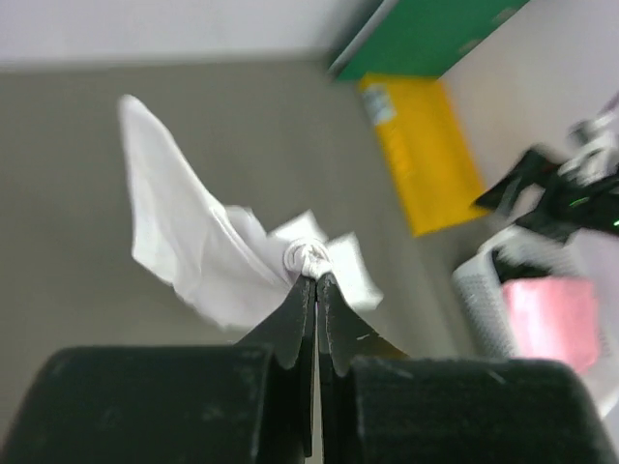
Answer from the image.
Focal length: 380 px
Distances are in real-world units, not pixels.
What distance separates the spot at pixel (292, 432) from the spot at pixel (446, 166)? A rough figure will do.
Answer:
79 cm
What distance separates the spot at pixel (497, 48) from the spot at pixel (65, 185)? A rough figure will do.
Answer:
77 cm
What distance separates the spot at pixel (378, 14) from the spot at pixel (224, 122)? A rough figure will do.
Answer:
28 cm
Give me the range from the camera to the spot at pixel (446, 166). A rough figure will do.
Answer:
78 cm
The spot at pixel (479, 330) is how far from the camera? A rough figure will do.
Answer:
68 cm
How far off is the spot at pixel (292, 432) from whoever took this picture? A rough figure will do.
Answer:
6 cm
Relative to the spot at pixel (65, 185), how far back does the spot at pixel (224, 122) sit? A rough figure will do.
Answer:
12 cm
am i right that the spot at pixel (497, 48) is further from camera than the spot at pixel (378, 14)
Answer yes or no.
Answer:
Yes
